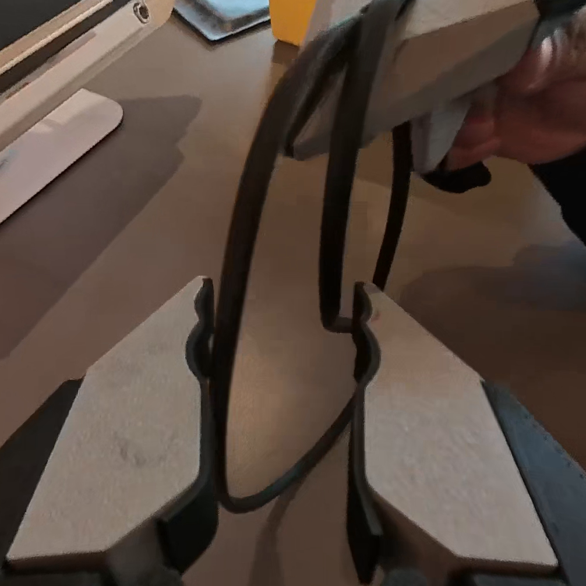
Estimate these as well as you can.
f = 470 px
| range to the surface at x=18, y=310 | 0.289m |
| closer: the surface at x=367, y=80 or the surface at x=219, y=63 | the surface at x=367, y=80 |
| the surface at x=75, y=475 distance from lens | 0.071m |
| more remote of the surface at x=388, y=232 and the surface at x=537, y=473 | the surface at x=388, y=232 |
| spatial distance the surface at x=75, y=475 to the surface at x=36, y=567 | 0.014m |
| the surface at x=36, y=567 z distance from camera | 0.059m |
